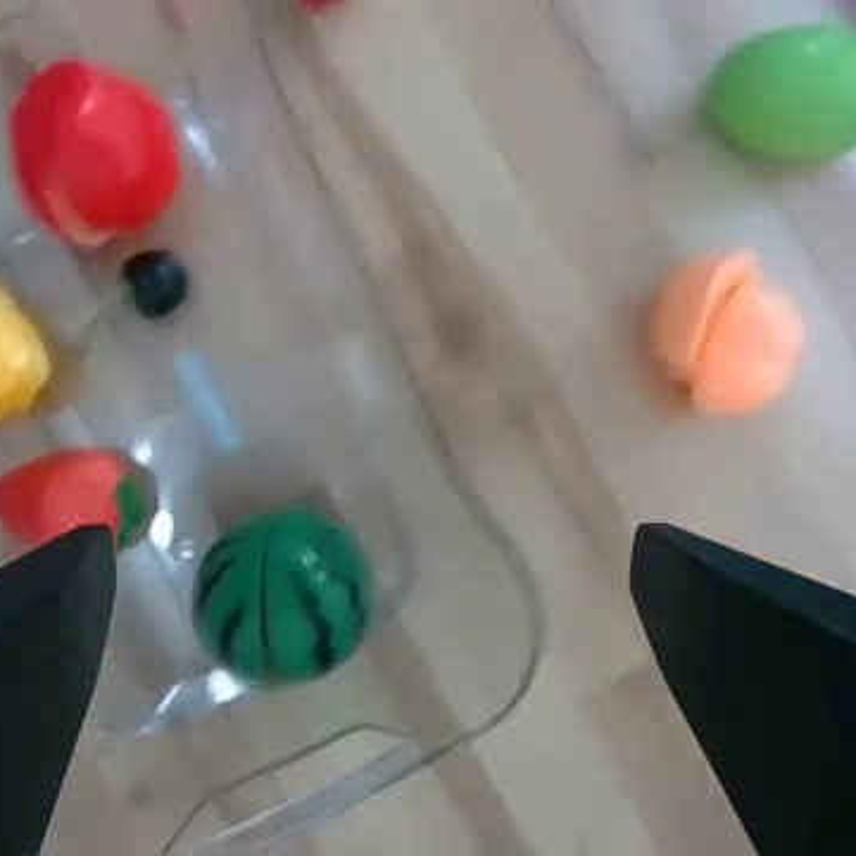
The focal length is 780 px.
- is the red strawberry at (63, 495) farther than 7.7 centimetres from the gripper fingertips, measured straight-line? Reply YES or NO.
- YES.
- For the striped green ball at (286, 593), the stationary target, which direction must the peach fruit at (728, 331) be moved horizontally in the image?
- Left.
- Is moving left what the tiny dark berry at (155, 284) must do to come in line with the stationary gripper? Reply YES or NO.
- NO.
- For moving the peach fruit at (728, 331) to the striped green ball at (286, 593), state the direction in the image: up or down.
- Down.
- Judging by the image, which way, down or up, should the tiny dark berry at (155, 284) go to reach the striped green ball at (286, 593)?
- Down.
